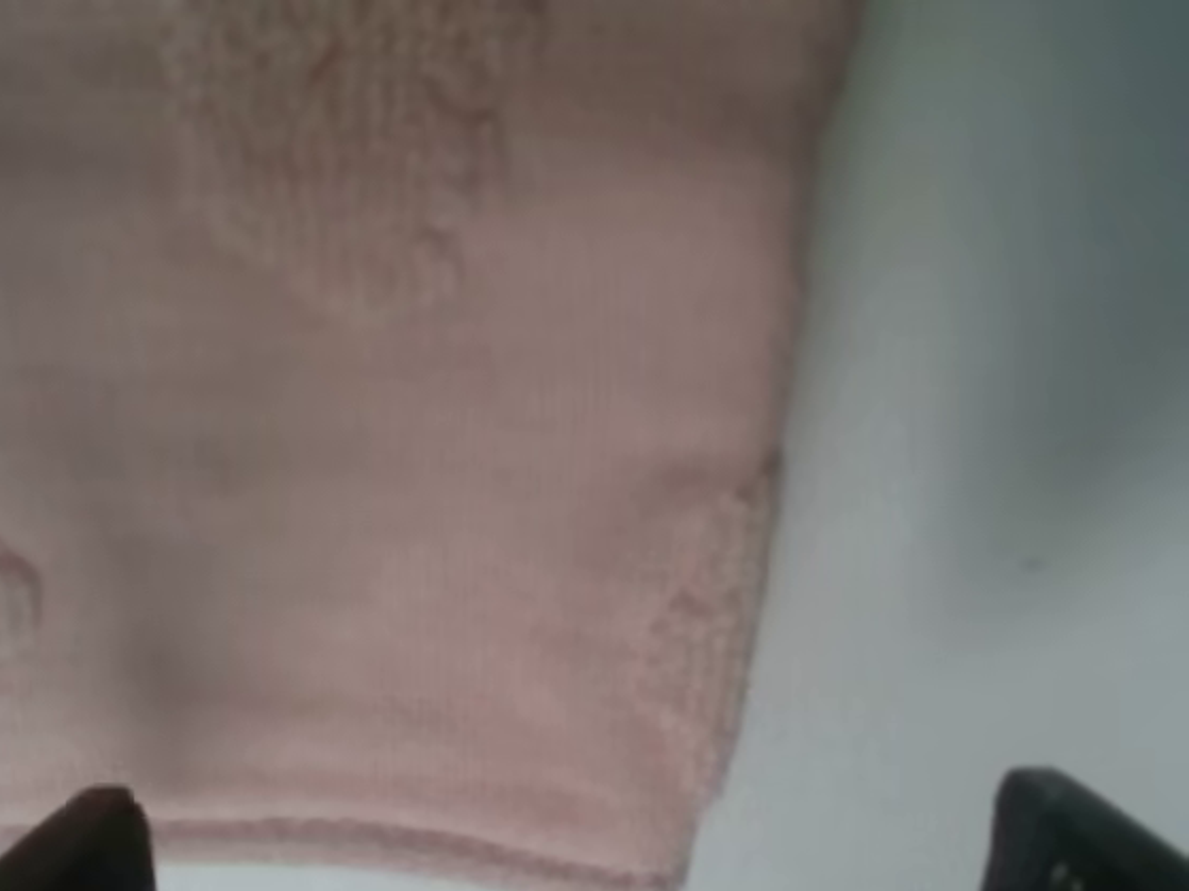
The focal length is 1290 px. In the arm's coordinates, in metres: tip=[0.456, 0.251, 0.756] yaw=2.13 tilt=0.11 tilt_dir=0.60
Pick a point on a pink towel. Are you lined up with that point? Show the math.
Pink towel: at (307, 360)
Going straight down, the gripper lands at: (548, 688)
Offset right in the image ≈ -0.025 m
Offset up in the image ≈ 0.038 m
Image right, in the arm's axes = (cos(yaw), sin(yaw)) = (cos(2.13), sin(2.13)) = (-0.531, 0.848)
Image up, in the arm's axes = (-sin(yaw), cos(yaw)) = (-0.848, -0.531)
Move = offset right · image right + offset up · image up = -0.025 · (-0.531, 0.848) + 0.038 · (-0.848, -0.531) = (-0.019, -0.041) m
Goal = tip + move = (0.456, 0.251) + (-0.019, -0.041) = (0.437, 0.210) m
Distance to move = √((-0.019)² + (-0.041)²) = 0.045 m
Lined up (within 0.02 m)? 0.045 ≥ 0.02, so no
